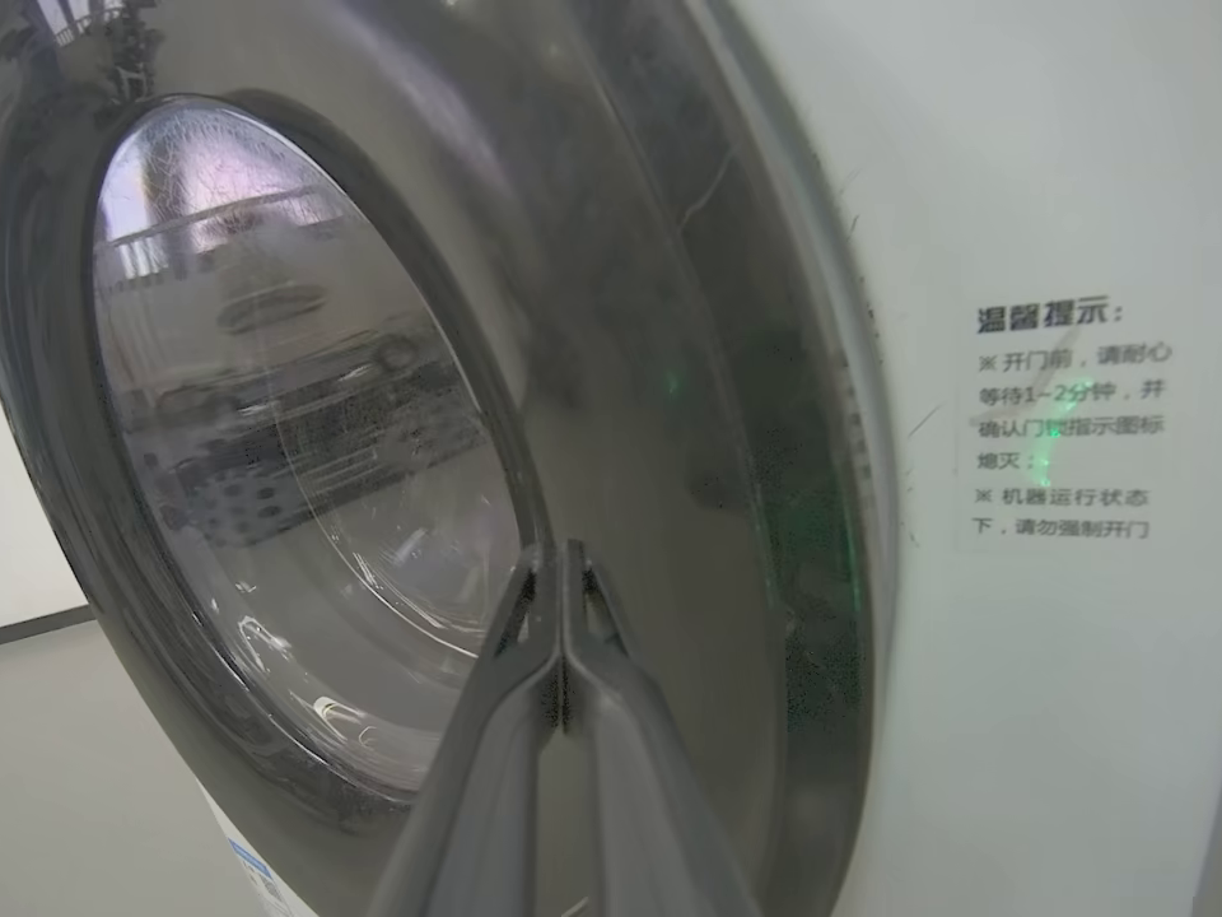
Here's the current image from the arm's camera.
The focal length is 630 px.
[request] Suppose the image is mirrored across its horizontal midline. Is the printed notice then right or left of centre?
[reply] right
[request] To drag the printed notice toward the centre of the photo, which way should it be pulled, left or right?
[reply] left
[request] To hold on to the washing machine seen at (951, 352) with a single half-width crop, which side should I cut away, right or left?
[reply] left
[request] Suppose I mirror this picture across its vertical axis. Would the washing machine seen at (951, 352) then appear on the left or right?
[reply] left
